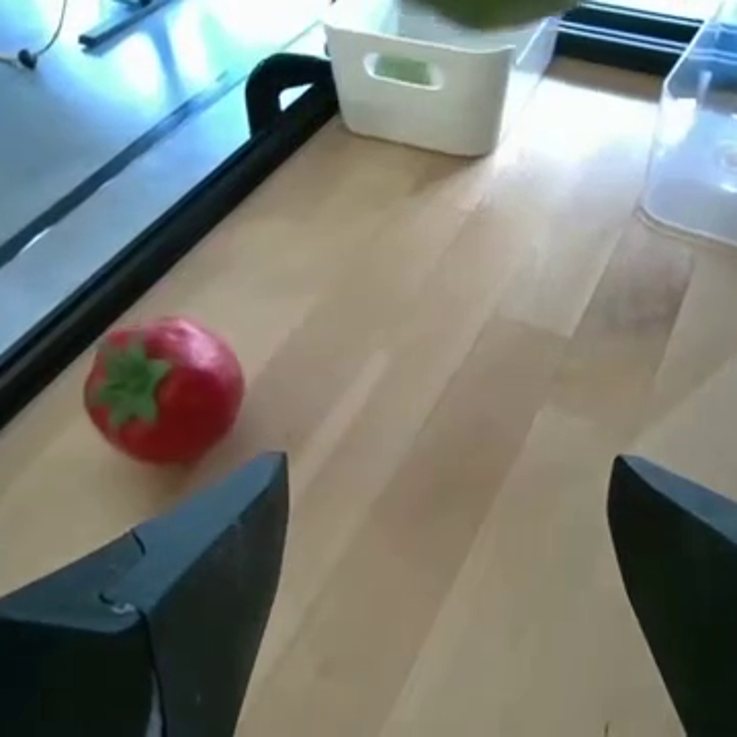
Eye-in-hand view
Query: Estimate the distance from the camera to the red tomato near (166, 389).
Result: approximately 29.2 centimetres
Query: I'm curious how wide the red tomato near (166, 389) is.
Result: approximately 7.0 centimetres
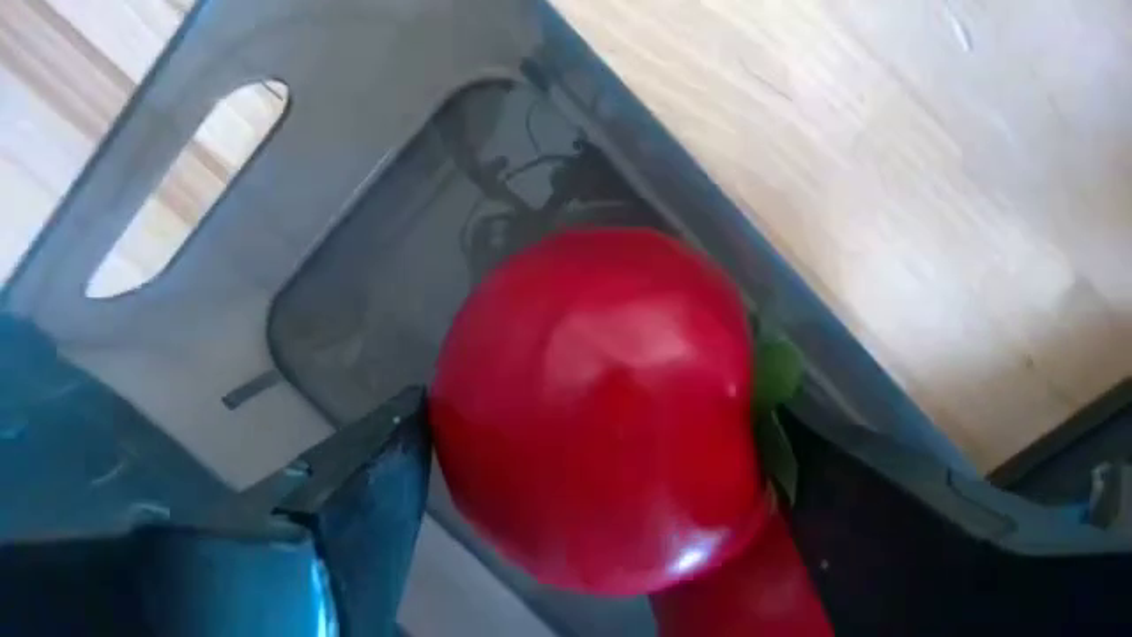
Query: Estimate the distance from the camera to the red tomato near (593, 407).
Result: approximately 8.8 centimetres
